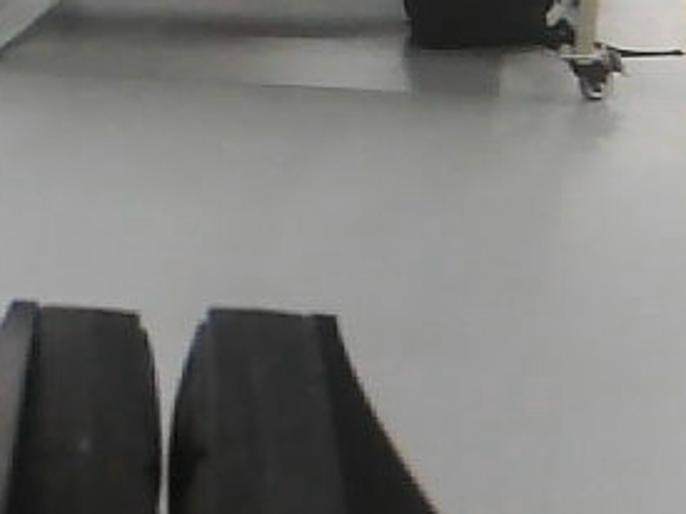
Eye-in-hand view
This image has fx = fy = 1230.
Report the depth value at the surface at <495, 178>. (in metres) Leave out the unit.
2.277
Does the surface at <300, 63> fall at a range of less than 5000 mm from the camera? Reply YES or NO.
YES
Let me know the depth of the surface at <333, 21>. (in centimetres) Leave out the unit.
303.6
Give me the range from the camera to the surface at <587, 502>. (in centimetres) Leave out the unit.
153.4
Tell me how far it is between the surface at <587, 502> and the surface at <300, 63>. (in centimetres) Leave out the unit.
147.7
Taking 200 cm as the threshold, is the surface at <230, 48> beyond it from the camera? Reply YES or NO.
YES
